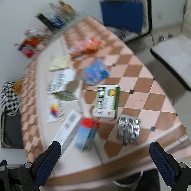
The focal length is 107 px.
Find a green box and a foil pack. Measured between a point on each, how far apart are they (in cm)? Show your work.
Green box: at (106, 101), depth ≈ 29.4 cm
Foil pack: at (128, 129), depth ≈ 27.3 cm
Gap across the image ≈ 9.3 cm
Depth gap = 29.4 - 27.3 = 2.1 cm
Total distance = √(gap across the image² + depth gap²) = √(9.3² + 2.1²) = 9.5 cm
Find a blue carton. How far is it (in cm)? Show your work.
Position in the image: (87, 136)
Edges: (80, 150), (92, 119)
Size in the image = √((92 - 80)² + (150 - 119)²) = 33 px
Real size ≈ 8.9 cm
Distance from the camera = focal length × real size / size in the image = 107 × 8.9 / 33 = 28.9 cm
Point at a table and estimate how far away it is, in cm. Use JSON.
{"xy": [142, 91], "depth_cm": 28.2}
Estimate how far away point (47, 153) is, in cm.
8.7
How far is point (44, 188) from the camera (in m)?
0.34
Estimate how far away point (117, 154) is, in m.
0.27
